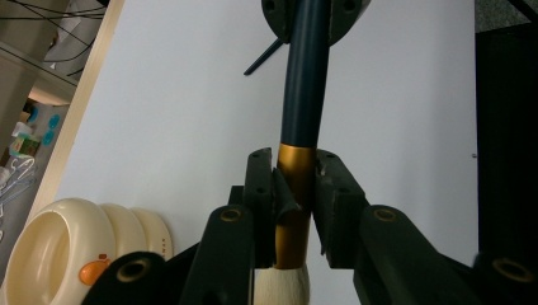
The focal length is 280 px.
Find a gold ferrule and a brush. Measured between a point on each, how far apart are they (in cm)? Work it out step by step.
Gold ferrule: pixel (296, 164), depth: about 8.4 cm
Brush: pixel (283, 284), depth: about 8.8 cm
Difference in the image plane: about 3.9 cm
Depth difference = 8.8 - 8.4 = 0.4 cm
Distance = sqrt(difference in the image plane^2 + depth difference^2) = sqrt(3.9^2 + 0.4^2) = 3.9 cm
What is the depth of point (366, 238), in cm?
6.3
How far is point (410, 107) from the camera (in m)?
0.220
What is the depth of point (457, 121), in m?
0.203
